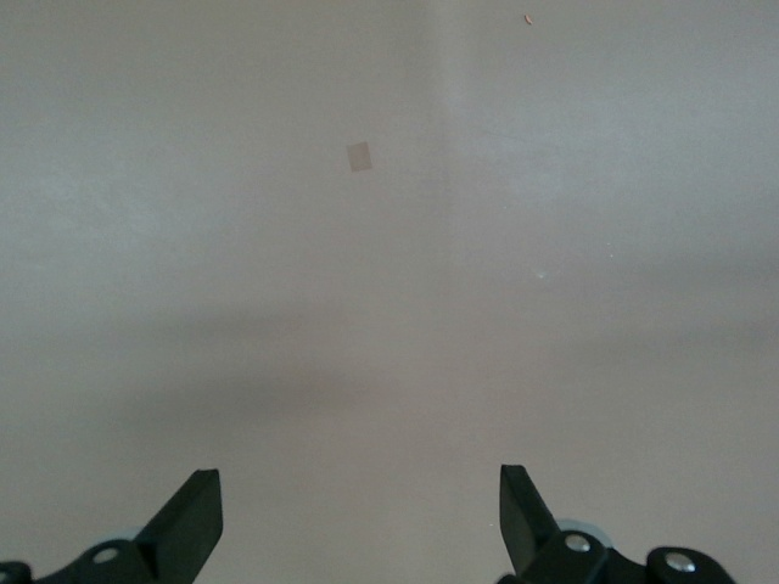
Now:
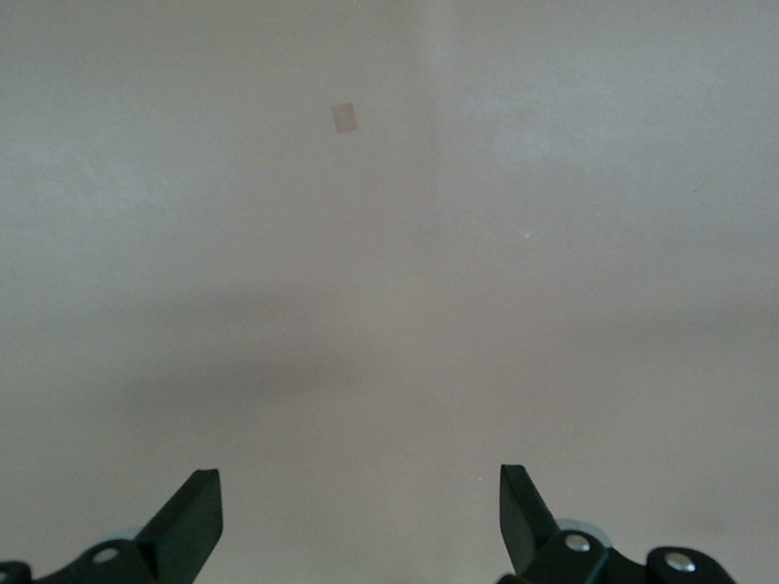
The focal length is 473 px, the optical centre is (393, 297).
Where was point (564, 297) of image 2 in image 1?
[577, 338]
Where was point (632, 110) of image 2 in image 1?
[645, 153]
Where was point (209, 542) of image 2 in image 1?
on the gripper
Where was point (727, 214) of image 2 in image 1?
[741, 257]
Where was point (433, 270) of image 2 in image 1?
[446, 309]
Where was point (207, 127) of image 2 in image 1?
[222, 163]
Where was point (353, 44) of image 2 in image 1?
[370, 86]
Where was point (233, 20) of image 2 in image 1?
[252, 61]
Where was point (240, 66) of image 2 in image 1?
[257, 105]
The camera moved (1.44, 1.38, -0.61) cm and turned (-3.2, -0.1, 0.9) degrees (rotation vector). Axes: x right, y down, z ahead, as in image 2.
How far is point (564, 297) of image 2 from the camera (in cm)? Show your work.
Match in image 1: (577, 338)
Lens distortion: small
Without the rotation = (577, 338) rotated by (3.2, 0.1, -0.9) degrees = (578, 309)
Parallax in x = 578 − 564 = 14 px
Pixels from centre = 578 − 393 = 185 px
Depth = (focal length × move right − pixels from centre × move ahead) ÷ parallax = (473 × 1.44 − 185 × (-0.61)) ÷ 14 = (681.12 − (-112.85)) ÷ 14 = 793.97 ÷ 14 = 56.7 cm
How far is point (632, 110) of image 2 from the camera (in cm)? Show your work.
Match in image 1: (645, 153)
Lens distortion: small
Without the rotation = (645, 153) rotated by (3.2, 0.1, -0.9) degrees = (648, 119)
Parallax in x = 648 − 632 = 16 px
Pixels from centre = 648 − 393 = 255 px
Depth = (focal length × move right − pixels from centre × move ahead) ÷ parallax = (473 × 1.44 − 255 × (-0.61)) ÷ 16 = (681.12 − (-155.55)) ÷ 16 = 836.67 ÷ 16 = 52.3 cm
